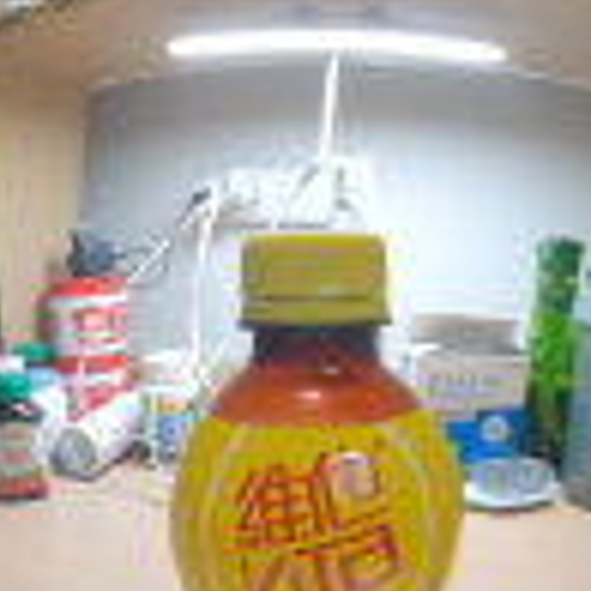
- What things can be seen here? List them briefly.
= Drink bottle, other bottles and containers, cardboard box, power sockets, cables, light, green stalks
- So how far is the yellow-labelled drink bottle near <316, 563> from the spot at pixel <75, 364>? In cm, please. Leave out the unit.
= 56.9
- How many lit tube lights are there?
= There is one lit tube light.
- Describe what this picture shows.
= A drink bottle with a yellow label and red Chinese characters stands in front on a desk, with assorted containers, a box and plugged-in cables behind it under a bright light.
